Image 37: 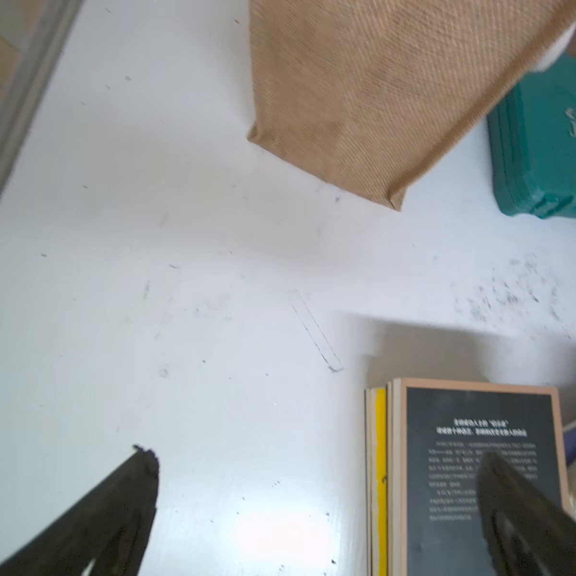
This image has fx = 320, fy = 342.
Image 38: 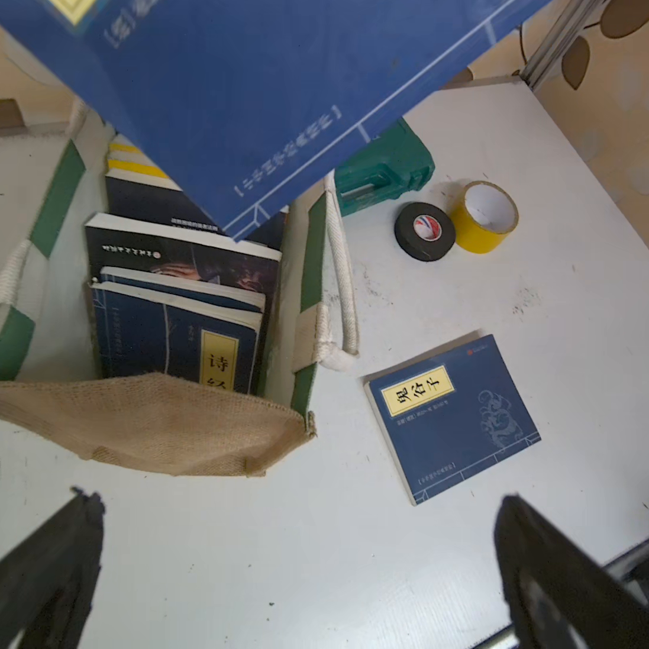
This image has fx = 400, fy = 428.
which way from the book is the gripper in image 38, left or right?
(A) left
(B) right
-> A
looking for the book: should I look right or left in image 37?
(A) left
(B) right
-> B
